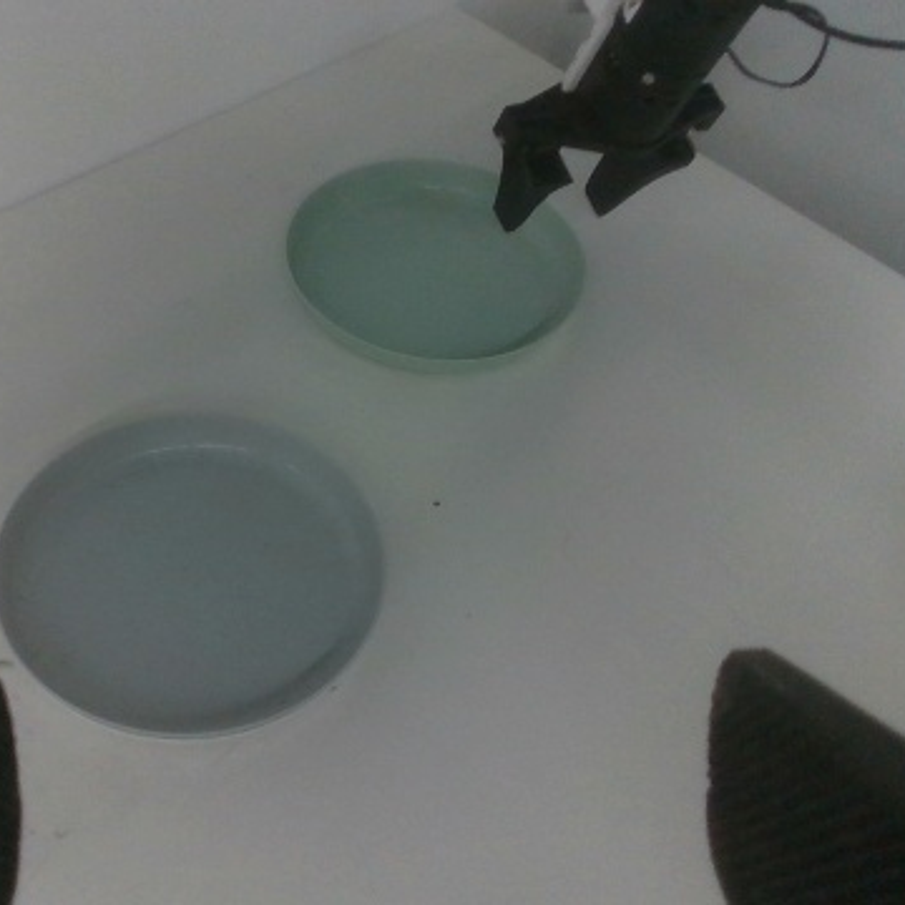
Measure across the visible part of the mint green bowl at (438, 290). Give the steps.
Real size ≈ 18.0 cm
Opposite edges: (290, 266), (584, 266)
Size in the image = 584 − 290 = 294 px
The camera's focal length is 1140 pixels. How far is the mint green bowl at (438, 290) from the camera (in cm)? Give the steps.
Depth = focal length × real size ÷ size in the image = 1140 × 18.0 ÷ 294 = 69.8 cm
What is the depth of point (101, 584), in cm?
54.6
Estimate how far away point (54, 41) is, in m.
0.672
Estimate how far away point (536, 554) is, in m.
0.578
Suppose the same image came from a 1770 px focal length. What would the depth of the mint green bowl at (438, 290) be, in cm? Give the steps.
Depth = focal length × real size ÷ size in the image = 1770 × 18.0 ÷ 294 = 108.4 cm
